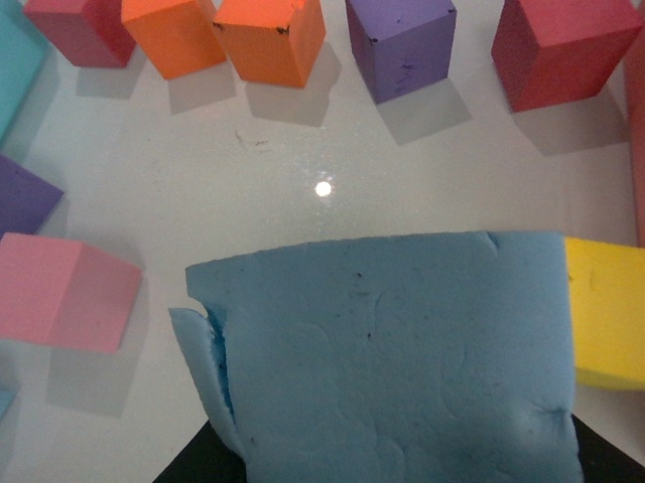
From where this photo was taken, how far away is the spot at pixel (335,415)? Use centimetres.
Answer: Somewhere near 6.1 centimetres.
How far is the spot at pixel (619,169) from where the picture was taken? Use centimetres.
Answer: Around 26.6 centimetres.
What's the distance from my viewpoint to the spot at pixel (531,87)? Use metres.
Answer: It's roughly 0.270 metres from the lens.
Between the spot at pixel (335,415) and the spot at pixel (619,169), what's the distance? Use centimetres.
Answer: That's roughly 29.5 centimetres.
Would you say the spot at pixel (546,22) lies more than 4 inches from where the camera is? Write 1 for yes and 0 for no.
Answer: 1
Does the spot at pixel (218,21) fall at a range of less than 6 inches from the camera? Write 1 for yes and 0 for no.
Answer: 0
